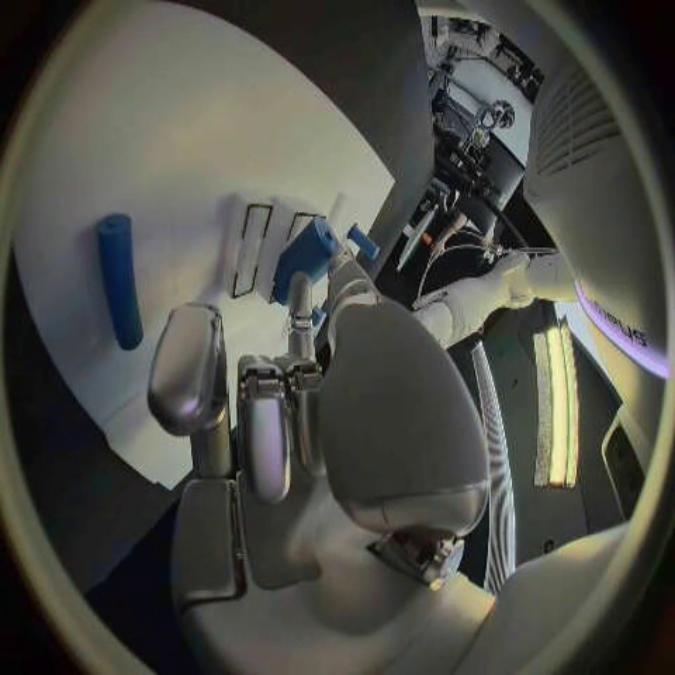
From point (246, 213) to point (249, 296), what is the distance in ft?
0.25

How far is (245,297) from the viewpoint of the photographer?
0.15m

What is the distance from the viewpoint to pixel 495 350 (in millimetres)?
2099

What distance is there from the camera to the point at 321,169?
13.5 centimetres

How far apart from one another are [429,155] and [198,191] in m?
0.51

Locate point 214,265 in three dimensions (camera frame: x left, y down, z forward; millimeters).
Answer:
(78, -38, 107)

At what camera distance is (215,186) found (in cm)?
7.7

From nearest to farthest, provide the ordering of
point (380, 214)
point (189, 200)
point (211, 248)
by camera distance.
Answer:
point (189, 200) < point (211, 248) < point (380, 214)

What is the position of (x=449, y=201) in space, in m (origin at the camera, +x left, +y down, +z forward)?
(-0.850, -0.797, 1.095)

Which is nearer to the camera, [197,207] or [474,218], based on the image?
[197,207]

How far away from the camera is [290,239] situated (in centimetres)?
13.3

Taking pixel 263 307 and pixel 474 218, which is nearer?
pixel 263 307

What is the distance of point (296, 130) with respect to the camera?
0.09m

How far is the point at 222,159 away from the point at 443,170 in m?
0.71

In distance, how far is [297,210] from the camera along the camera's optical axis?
121mm

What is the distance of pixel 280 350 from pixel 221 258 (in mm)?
206

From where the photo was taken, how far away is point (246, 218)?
0.10m
